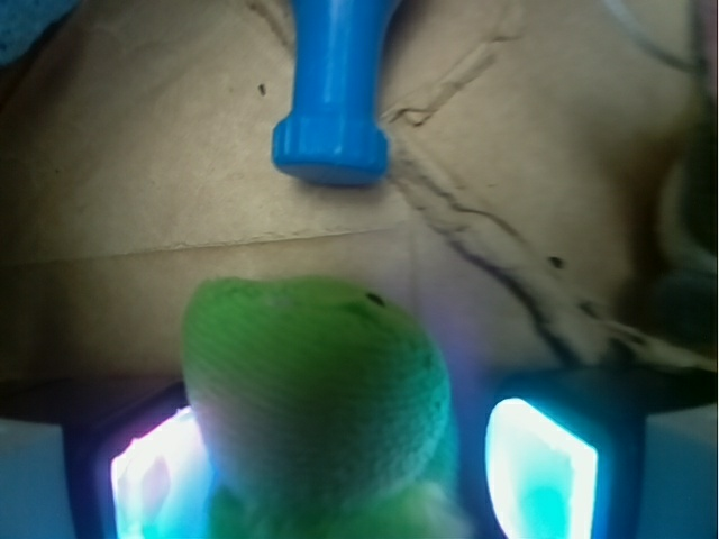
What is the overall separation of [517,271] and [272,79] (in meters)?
0.058

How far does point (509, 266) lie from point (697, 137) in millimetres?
53

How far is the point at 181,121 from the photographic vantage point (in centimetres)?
6.7

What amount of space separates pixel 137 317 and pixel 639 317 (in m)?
0.100

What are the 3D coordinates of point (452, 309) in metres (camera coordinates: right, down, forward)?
(0.021, 0.006, 0.070)

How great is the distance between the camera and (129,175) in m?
0.067

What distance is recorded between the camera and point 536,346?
0.071 meters

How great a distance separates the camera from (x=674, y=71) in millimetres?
71

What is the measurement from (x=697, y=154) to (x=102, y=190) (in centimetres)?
12.1

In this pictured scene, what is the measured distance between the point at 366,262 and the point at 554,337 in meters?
0.040

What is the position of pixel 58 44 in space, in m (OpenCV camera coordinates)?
(-0.051, -0.042, 0.061)

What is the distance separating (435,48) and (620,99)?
1.60 inches

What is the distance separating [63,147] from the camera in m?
0.066

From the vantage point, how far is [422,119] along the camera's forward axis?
0.069m

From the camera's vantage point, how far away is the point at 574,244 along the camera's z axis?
0.071m

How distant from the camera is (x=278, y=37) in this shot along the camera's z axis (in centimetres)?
6.6

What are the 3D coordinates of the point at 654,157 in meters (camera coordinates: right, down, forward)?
(0.065, -0.025, 0.072)

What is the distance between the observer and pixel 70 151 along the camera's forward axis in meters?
0.066
